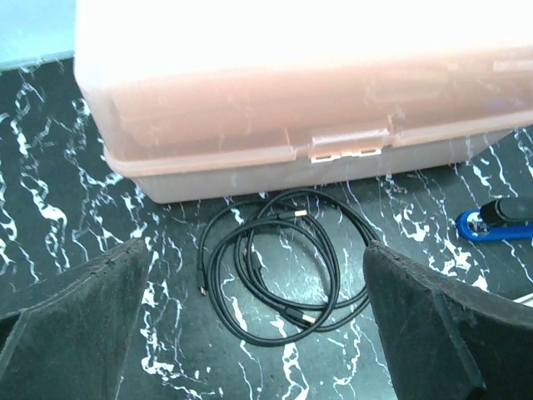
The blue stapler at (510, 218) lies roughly 13 inches from the fingertips.
